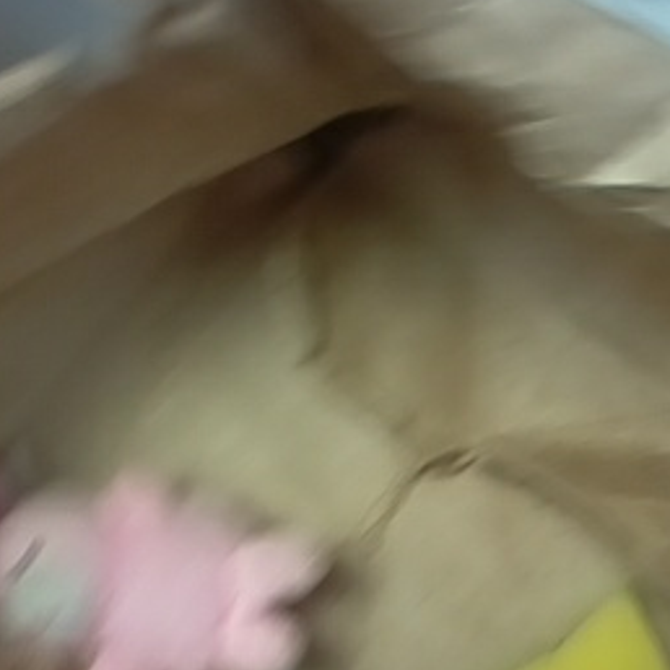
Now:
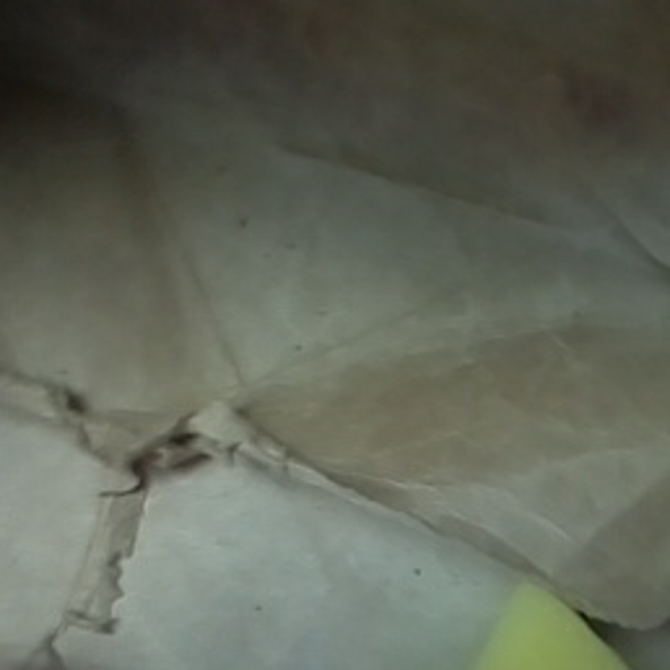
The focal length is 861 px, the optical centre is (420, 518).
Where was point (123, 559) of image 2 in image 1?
[394, 514]
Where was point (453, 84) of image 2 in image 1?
[658, 305]
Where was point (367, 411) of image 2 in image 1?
[555, 472]
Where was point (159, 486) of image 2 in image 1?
[430, 479]
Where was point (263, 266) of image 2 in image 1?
[519, 370]
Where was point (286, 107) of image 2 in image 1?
[559, 284]
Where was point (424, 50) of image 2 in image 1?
[649, 284]
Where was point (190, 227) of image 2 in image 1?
[485, 336]
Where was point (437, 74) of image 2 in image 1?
[652, 297]
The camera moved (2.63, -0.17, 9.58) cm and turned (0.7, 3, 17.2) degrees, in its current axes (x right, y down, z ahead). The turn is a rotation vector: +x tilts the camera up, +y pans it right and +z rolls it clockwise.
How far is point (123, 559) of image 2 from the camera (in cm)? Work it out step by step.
Same point in image 1: (394, 514)
Lens distortion: small
With the camera's turn undone = (394, 514) rotated by (-0.7, -3, -17.2) degrees = (351, 539)
Disparity in x = 351 - 123 = 228 px
Pixels from centre = 351 - 420 = -69 px
Depth = (focal length * move right - pixels from centre * move ahead) / disparity = (861 * 2.63 - (-69) * 9.58) / 228 = (2264.43 - (-661.02)) / 228 = 2925.45 / 228 = 12.8 cm
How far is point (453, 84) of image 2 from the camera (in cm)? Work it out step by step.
Same point in image 1: (658, 305)
Lens distortion: too large to triangulate
Depth by eye ≈ 12.4 cm
